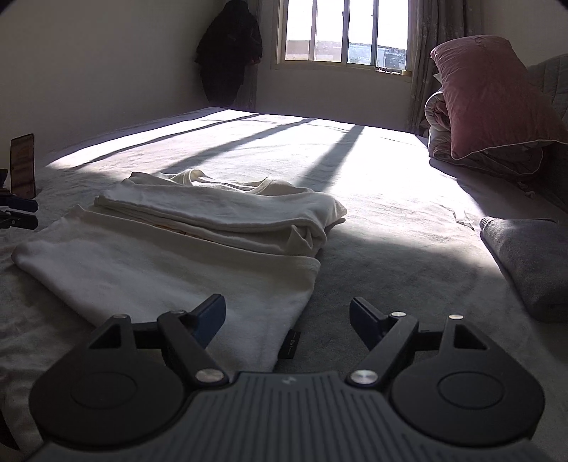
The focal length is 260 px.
1. The spot at pixel (483, 152) closer than 1.1 m to the lens?
Yes
2. Quick one: the spot at pixel (236, 105) nearer the lens than the spot at pixel (264, 215)?
No
3. Determine whether the spot at pixel (254, 15) or the spot at pixel (98, 95) is closer to the camera.
The spot at pixel (98, 95)
4. Tell me the distance between the camera and the spot at pixel (254, 365). Answer in meters.
0.13 m
5. What distance separates the spot at pixel (163, 30) from the camera? Answer in meters.
1.57 m
6. Not the pixel distance, the real one: how far is the spot at pixel (98, 95) from the spot at pixel (254, 15)? Answer in meters.
1.80 m
